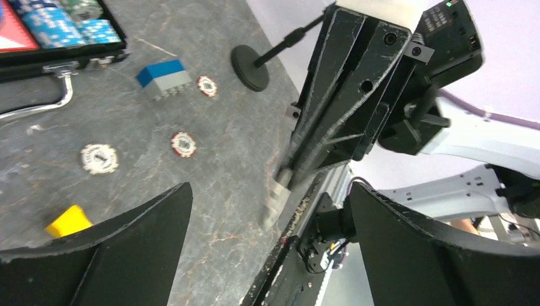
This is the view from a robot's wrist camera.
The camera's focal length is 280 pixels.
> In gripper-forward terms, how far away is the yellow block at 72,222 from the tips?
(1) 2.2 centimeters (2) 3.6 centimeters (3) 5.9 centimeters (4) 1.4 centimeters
2
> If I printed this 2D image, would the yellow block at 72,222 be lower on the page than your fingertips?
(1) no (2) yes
2
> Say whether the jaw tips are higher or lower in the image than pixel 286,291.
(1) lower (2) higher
2
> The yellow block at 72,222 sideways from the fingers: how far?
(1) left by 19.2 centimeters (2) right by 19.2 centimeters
1
